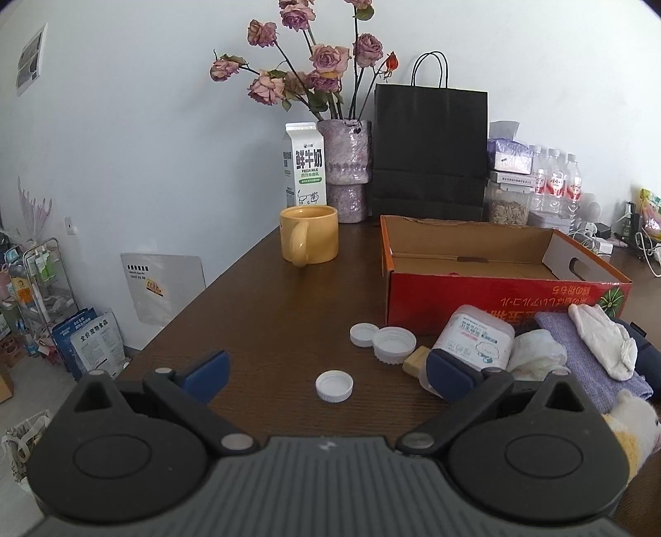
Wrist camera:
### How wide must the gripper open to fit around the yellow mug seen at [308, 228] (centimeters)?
Roughly 9.2 cm.

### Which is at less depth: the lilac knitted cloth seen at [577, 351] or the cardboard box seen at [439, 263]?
It's the lilac knitted cloth.

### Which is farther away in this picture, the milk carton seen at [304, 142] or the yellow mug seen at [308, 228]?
That would be the milk carton.

